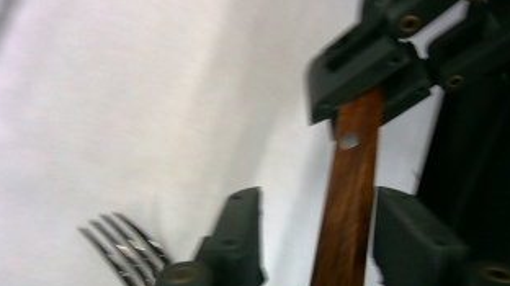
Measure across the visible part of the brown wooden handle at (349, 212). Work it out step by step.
Physical span ≈ 1.2 cm
Edge pixels: (324, 210), (369, 215)
Apparent span = √((369 − 324)² + (215 − 210)²) = 45 px
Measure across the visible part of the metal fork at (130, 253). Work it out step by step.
Physical span ≈ 2.2 cm
Edge pixels: (114, 266), (151, 238)
Apparent span = √((151 − 114)² + (266 − 238)²) = 46 px
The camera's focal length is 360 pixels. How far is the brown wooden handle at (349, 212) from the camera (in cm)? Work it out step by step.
Distance from the camera = focal length × physical span ÷ apparent span = 360 × 1.2 ÷ 45 = 9.6 cm
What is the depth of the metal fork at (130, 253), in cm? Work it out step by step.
Distance from the camera = focal length × physical span ÷ apparent span = 360 × 2.2 ÷ 46 = 17.2 cm
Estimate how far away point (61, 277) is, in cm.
16.6
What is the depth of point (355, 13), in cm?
19.5
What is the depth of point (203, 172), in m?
0.178
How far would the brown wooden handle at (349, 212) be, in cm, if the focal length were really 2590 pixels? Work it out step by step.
Distance from the camera = focal length × physical span ÷ apparent span = 2590 × 1.2 ÷ 45 = 69.1 cm
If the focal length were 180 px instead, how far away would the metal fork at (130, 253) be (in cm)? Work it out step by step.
Distance from the camera = focal length × physical span ÷ apparent span = 180 × 2.2 ÷ 46 = 8.6 cm
